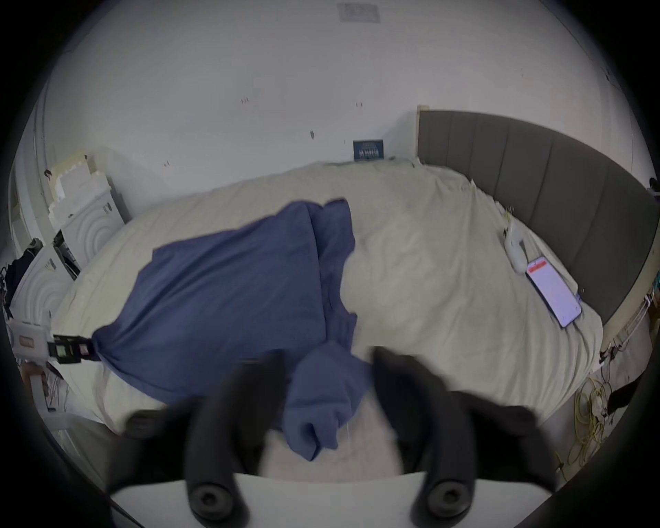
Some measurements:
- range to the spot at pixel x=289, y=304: 288 millimeters
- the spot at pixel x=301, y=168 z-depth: 945 millimeters
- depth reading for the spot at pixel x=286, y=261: 355 millimeters
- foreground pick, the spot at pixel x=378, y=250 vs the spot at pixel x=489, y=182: The spot at pixel x=378, y=250
